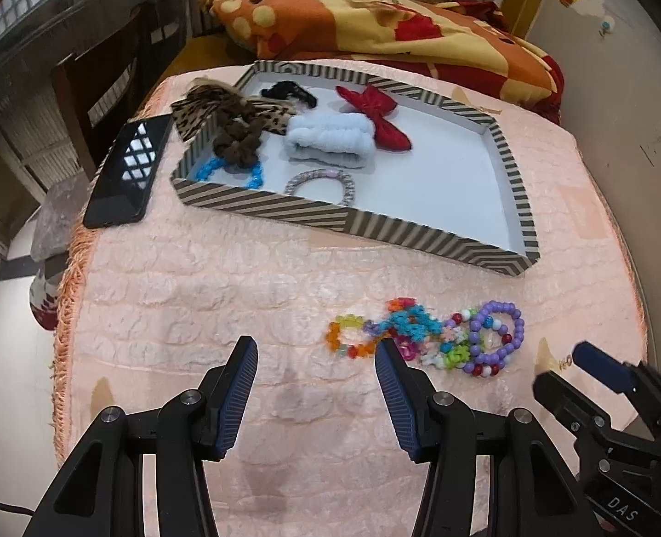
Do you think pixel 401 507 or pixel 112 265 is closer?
pixel 401 507

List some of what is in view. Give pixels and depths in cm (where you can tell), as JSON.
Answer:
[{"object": "striped tray", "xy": [346, 215], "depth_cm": 20.4}, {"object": "brown scrunchie", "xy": [239, 141], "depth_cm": 22.9}, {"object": "silver bracelet", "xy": [320, 181]}, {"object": "red bow", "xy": [378, 115], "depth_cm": 26.5}, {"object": "blue bracelet", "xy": [254, 174]}, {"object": "black phone", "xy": [129, 169], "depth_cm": 22.7}]

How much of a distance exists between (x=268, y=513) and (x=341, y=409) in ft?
0.306

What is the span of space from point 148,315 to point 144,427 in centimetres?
14.5

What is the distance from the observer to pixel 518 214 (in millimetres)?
245

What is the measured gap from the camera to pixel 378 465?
15.9 centimetres

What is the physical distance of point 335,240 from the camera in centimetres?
22.6

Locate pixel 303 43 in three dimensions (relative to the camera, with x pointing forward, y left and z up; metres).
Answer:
(0.308, 0.033, 0.319)

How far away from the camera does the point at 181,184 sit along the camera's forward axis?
197 millimetres

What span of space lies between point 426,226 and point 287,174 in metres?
0.132

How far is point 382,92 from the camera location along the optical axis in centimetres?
30.4

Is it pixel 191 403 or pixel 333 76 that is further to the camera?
pixel 333 76

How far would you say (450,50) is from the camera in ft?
1.014

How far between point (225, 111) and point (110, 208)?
143mm

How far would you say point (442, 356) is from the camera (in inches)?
7.64

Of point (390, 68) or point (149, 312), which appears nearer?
point (149, 312)

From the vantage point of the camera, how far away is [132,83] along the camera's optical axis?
0.384 m

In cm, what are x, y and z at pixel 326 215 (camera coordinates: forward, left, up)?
(20.8, 0.3, 3.9)
